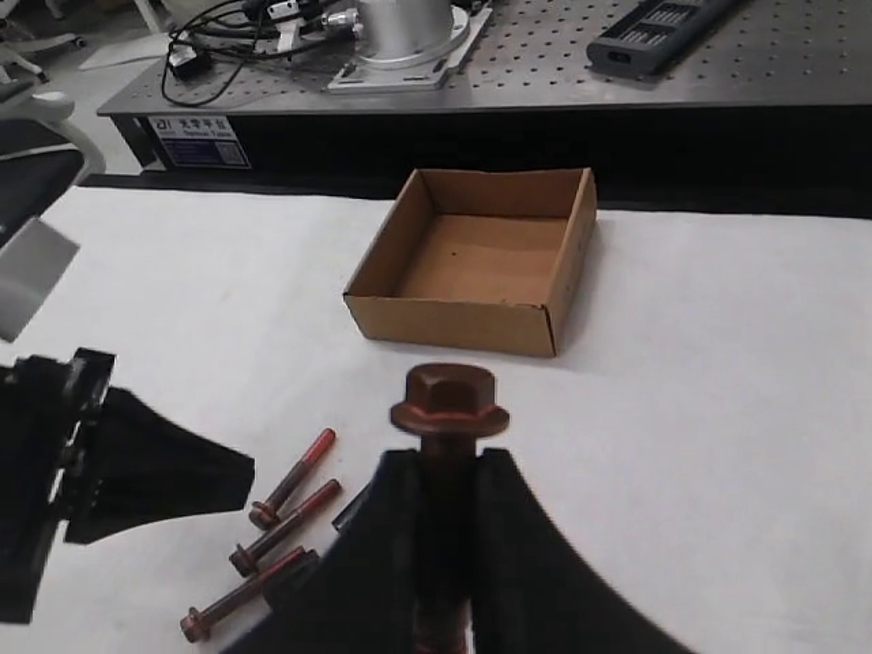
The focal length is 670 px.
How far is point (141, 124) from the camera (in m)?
0.76
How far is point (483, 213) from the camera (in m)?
0.55
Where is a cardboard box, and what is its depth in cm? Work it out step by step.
Pixel: (470, 260)
Edges: (372, 242), (585, 265)
Size in pixels = sqrt((585 - 372)**2 + (265 - 242)**2) = 214 px
Real size ~ 15.6 cm
Distance = focal length * real size / size in pixels = 670 * 15.6 / 214 = 48.8 cm
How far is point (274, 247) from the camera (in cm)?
59.7
